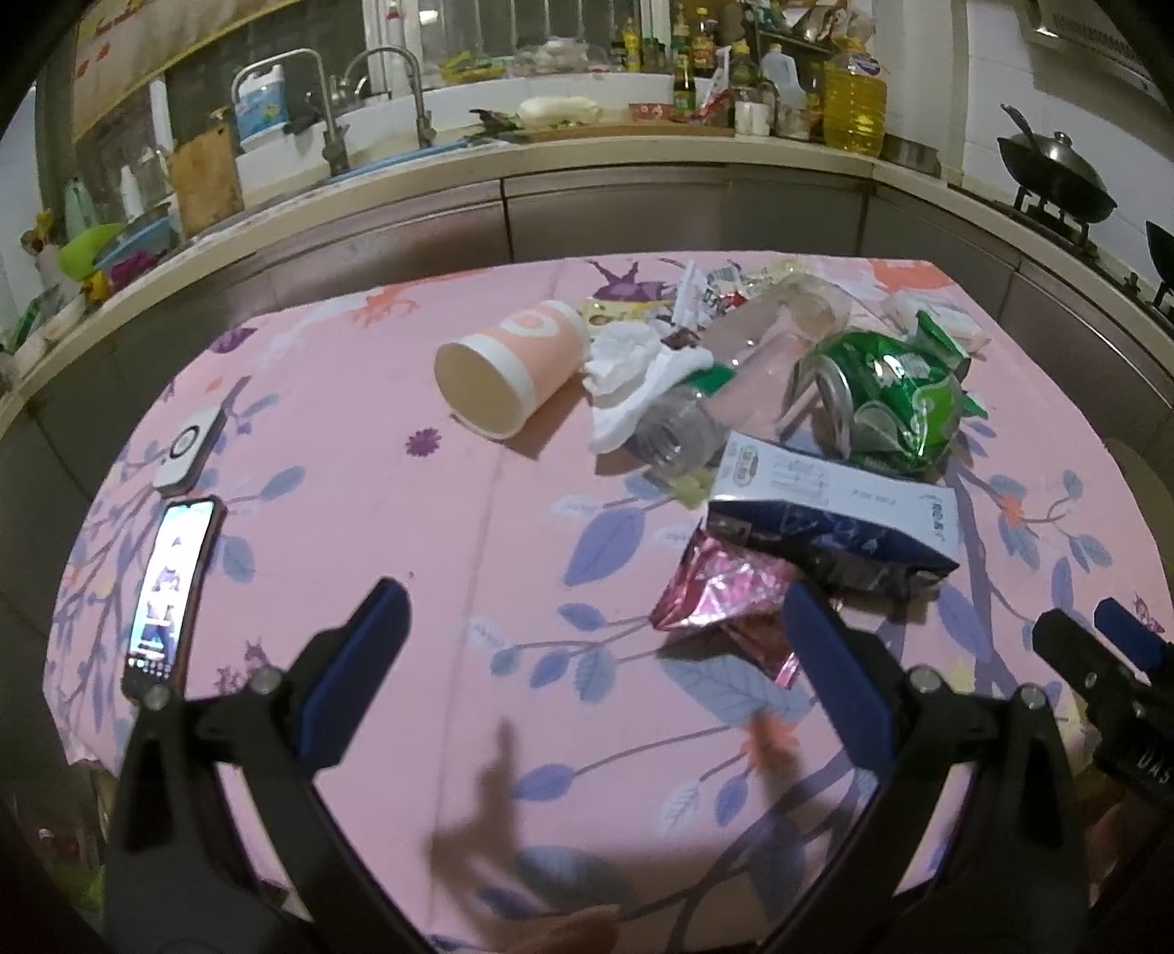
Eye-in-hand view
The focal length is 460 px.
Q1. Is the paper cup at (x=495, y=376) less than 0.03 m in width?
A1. no

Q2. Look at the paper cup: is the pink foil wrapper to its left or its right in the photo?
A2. right

